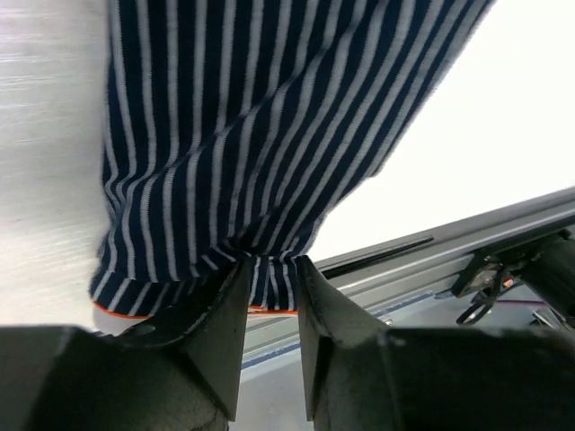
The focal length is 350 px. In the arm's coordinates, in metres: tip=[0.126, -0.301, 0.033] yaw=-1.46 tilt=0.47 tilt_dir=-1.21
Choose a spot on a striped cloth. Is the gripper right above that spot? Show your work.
Striped cloth: pixel (252, 111)
Going straight down, the gripper lands at: (270, 253)
Error right in the image ≈ -0.002 m
Error up in the image ≈ 0.065 m
Image right, in the arm's axes = (cos(yaw), sin(yaw)) = (cos(-1.46), sin(-1.46)) = (0.111, -0.994)
Image up, in the arm's axes = (-sin(yaw), cos(yaw)) = (0.994, 0.111)
Move = error right * image right + error up * image up = -0.002 * (0.111, -0.994) + 0.065 * (0.994, 0.111) = (0.064, 0.009) m
Target = tip + move = (0.126, -0.301) + (0.064, 0.009) = (0.190, -0.292) m
Distance to move = sqrt(0.064^2 + 0.009^2) = 0.065 m
Lined up (within 0.02 m)? 0.065 >= 0.02, so no
